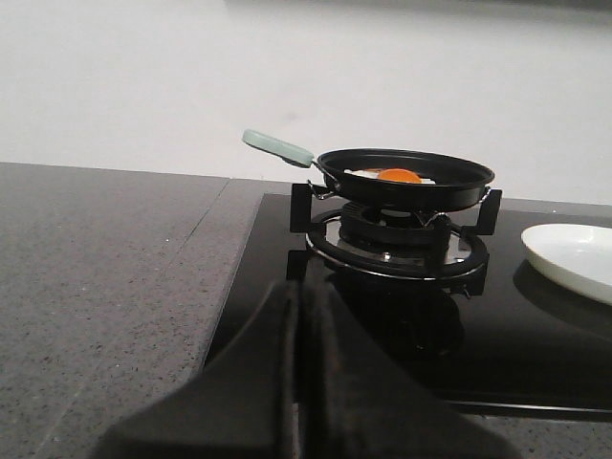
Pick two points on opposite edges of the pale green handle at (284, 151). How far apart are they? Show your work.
Actual size: about 6.6 cm
Edge pixels: (242, 136), (313, 162)
Size in pixels = sqrt((313 - 242)^2 + (162 - 136)^2) = 76 px
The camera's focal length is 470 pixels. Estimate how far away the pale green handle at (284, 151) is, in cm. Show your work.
Depth = focal length * actual size / size in pixels = 470 * 6.6 / 76 = 40.8 cm
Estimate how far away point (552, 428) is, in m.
0.24
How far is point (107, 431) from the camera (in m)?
0.21
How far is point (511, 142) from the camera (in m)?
0.73
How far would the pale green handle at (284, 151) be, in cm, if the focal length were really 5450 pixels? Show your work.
Depth = focal length * actual size / size in pixels = 5450 * 6.6 / 76 = 473.3 cm
